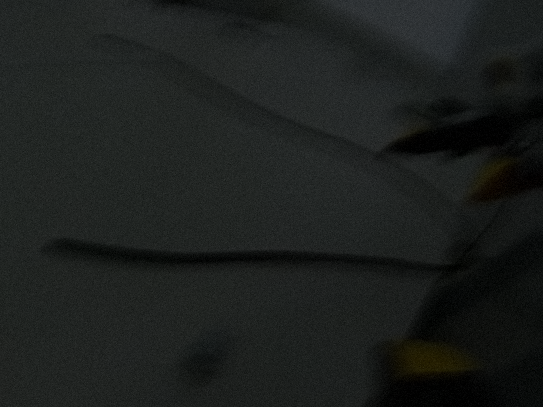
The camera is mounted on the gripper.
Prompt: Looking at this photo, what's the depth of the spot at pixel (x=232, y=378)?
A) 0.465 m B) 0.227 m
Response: B

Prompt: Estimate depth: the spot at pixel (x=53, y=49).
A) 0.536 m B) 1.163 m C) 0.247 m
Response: A

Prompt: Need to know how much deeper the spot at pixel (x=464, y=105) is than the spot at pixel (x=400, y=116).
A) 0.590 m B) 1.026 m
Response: B

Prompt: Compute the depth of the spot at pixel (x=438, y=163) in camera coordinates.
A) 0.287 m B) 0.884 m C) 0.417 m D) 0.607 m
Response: B

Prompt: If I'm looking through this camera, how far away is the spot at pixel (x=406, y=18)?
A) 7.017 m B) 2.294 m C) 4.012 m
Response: B

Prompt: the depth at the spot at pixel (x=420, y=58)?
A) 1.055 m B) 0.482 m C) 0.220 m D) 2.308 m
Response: D

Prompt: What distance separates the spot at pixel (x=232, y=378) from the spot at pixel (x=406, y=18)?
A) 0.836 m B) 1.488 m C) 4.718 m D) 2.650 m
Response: D

